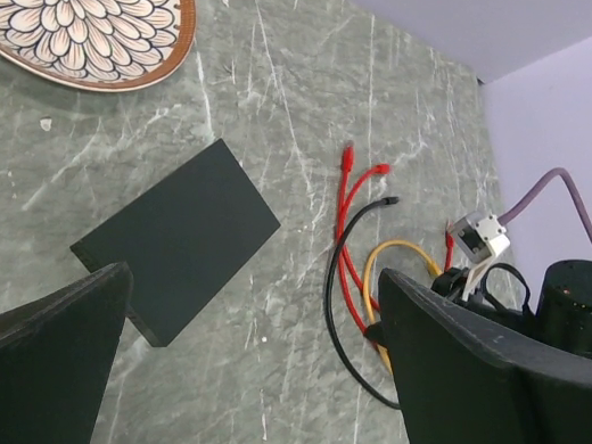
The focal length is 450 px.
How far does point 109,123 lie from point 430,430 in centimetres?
33.7

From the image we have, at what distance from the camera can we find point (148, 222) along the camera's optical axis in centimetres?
33.3

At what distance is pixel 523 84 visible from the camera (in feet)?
2.85

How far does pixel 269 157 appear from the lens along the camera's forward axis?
0.47 m

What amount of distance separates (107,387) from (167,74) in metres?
0.25

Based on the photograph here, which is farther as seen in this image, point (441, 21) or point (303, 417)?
point (441, 21)

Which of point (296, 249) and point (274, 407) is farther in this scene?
point (296, 249)

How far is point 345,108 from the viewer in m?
0.58

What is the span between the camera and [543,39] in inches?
31.16

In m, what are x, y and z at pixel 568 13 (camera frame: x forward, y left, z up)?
(0.726, -0.431, 0.331)

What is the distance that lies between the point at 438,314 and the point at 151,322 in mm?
263

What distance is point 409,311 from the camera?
0.12 meters

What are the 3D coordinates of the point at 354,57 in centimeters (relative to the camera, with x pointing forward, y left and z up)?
(61.6, -8.0, 22.6)

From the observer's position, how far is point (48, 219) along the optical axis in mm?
307

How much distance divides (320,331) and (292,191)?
150 millimetres

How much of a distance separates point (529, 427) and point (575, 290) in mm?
328

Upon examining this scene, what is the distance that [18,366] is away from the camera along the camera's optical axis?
0.08m

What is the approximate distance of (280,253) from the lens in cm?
44.9

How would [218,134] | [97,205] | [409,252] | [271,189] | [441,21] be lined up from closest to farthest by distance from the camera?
[97,205]
[218,134]
[271,189]
[409,252]
[441,21]

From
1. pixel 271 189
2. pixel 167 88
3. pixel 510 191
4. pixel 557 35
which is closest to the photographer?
pixel 167 88

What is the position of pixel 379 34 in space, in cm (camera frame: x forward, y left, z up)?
(67.5, -12.5, 28.1)

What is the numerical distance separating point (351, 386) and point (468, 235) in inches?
7.90

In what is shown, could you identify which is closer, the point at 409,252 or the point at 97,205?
the point at 97,205
